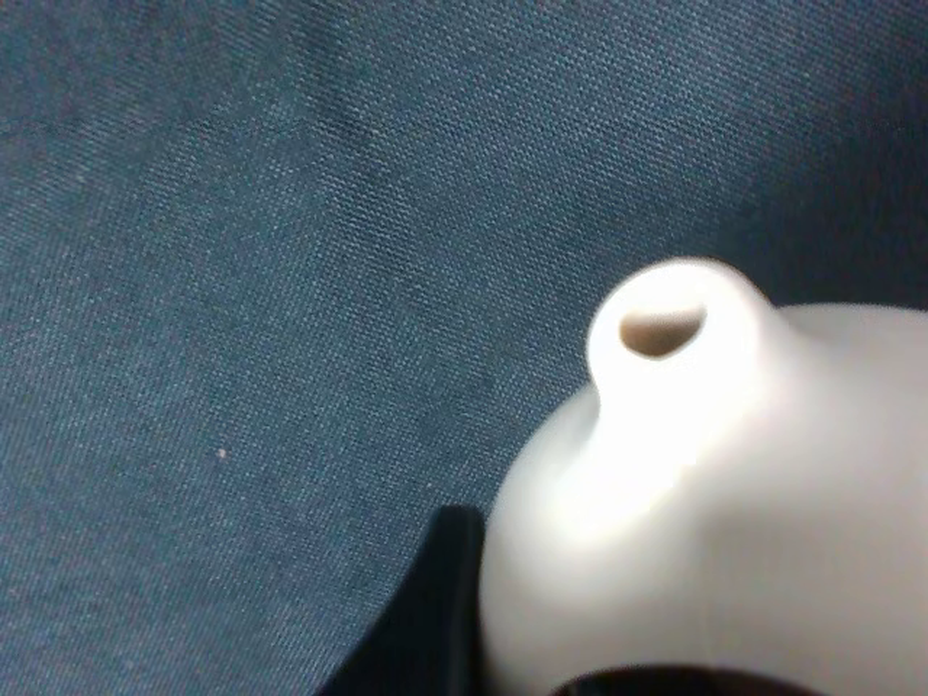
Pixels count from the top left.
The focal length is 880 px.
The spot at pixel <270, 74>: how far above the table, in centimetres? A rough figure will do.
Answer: 0
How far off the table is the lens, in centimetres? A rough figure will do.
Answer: 26
